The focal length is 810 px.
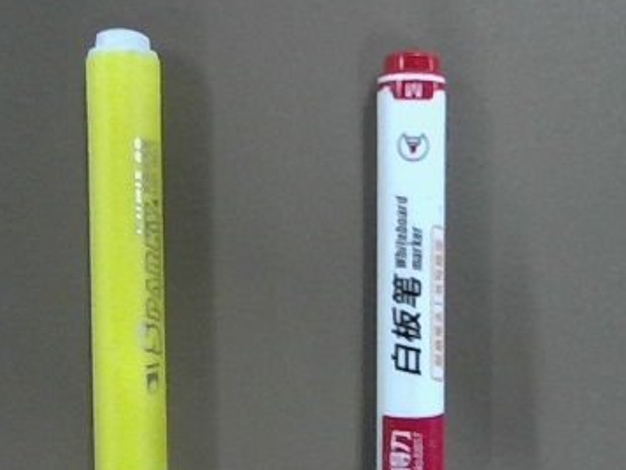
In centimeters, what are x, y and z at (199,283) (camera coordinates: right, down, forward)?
(-2.6, 1.1, 19.4)

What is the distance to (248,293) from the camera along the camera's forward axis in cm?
19.4

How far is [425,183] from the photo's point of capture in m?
0.18

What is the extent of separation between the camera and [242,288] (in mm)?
194

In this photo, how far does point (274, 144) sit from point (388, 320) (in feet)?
0.16

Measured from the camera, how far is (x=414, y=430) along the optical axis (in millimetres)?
177

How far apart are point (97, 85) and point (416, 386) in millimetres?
95

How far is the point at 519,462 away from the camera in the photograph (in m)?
0.19

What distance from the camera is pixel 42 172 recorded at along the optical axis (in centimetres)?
19.5

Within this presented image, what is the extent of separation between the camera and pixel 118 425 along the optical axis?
181 mm

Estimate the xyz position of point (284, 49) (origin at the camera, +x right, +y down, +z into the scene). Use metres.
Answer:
(-0.007, -0.044, 0.193)

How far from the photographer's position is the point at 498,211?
19.1cm

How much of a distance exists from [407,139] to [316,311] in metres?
0.05

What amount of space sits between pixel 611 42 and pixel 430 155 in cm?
5.6

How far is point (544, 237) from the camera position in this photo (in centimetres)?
19.0

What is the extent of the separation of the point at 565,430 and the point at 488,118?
0.08 m

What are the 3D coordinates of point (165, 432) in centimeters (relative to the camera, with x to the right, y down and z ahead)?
(-3.2, 4.3, 18.8)

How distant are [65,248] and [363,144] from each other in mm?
73
